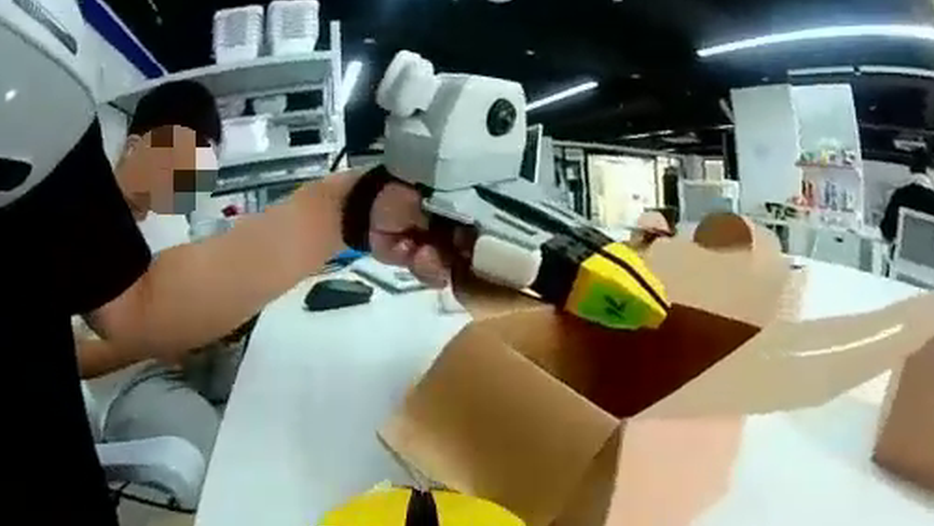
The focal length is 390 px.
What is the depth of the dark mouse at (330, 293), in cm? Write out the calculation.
Real size ≈ 9.9 cm
Edges: (305, 297), (372, 288)
Size in the image = √((372 − 305)² + (297 − 288)²) = 68 px
Depth = focal length × real size / size in the image = 390 × 9.9 / 68 = 56.8 cm
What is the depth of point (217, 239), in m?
0.28
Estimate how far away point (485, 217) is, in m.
0.19
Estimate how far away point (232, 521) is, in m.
0.16
